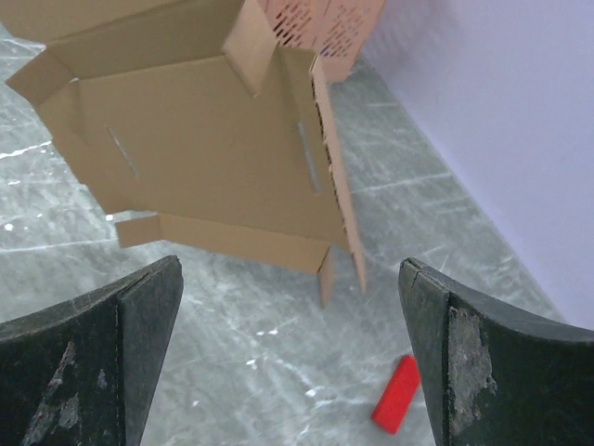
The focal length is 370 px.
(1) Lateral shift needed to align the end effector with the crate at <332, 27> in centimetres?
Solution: 4.1 centimeters to the right
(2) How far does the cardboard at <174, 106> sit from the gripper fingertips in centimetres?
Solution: 15.9 centimeters
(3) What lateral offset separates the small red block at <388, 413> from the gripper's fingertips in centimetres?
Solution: 9.7 centimeters to the right
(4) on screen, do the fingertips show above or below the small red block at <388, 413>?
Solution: above
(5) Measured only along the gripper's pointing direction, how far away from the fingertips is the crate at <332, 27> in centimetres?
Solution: 43.6 centimeters
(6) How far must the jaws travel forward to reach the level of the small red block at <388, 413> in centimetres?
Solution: 0.9 centimeters
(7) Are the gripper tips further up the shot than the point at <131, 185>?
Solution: no
